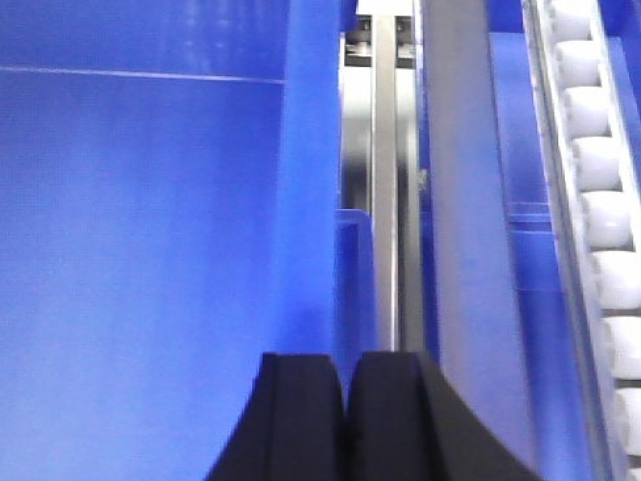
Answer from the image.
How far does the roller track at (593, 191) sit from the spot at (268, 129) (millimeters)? 181 millimeters.
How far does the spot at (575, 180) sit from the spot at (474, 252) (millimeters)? 99 millimeters.
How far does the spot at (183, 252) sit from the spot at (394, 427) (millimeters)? 238 millimeters.
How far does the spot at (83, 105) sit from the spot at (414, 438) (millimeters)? 312 millimeters.
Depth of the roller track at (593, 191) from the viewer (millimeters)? 354 millimeters.
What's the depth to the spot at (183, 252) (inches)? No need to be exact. 13 inches.
